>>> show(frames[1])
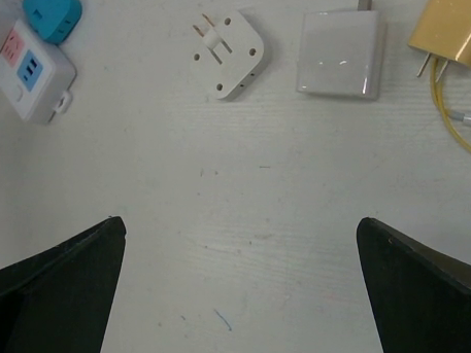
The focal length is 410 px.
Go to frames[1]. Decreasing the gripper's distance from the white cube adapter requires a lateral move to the right.
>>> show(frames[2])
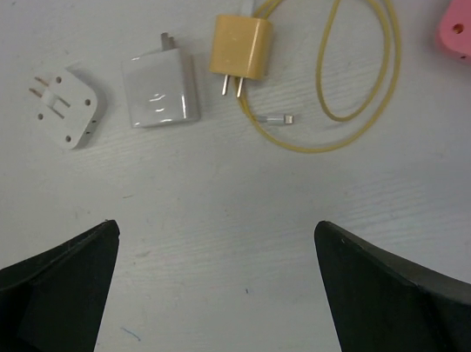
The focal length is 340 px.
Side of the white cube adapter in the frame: left.
